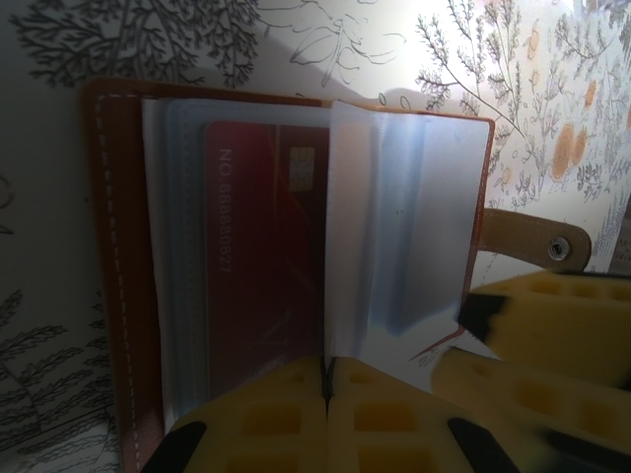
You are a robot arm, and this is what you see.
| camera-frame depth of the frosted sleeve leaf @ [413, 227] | 141 mm |
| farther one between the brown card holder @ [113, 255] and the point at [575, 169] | The point at [575, 169] |
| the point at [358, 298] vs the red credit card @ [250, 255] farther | The point at [358, 298] |
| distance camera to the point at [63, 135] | 69 mm |
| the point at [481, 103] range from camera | 174 mm |
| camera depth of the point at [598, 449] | 78 mm |
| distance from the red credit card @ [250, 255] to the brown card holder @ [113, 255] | 30 mm |
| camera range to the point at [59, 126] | 69 mm |
